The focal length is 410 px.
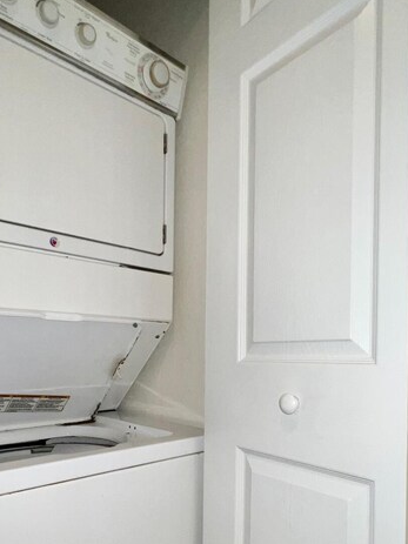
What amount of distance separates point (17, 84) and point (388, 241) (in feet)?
3.37

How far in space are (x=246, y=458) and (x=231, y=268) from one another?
54 centimetres

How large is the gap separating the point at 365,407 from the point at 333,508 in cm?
25

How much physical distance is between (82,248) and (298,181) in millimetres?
641

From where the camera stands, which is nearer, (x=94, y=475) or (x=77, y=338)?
(x=94, y=475)

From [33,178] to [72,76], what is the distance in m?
0.34

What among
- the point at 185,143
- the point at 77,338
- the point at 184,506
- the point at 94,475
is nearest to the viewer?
the point at 94,475

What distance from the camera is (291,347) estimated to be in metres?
1.02

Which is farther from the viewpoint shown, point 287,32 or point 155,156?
point 155,156

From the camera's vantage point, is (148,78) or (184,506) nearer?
(184,506)

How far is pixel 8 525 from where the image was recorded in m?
0.76

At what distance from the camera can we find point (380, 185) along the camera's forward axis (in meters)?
0.91

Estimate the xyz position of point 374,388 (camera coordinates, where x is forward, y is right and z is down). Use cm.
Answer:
(82, 35, 24)

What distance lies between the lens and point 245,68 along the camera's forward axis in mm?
1292

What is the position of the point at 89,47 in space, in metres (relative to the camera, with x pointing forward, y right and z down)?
(1.36, -0.34, -0.62)

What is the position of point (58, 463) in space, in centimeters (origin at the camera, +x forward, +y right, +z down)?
(86, -34, 45)

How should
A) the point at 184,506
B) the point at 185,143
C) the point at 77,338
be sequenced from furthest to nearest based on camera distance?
the point at 185,143
the point at 77,338
the point at 184,506

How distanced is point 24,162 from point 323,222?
0.80 m

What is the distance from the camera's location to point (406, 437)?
75 centimetres

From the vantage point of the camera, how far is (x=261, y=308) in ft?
3.64

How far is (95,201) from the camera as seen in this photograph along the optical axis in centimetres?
133

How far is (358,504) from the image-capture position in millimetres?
798

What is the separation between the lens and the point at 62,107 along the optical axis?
1.30 m
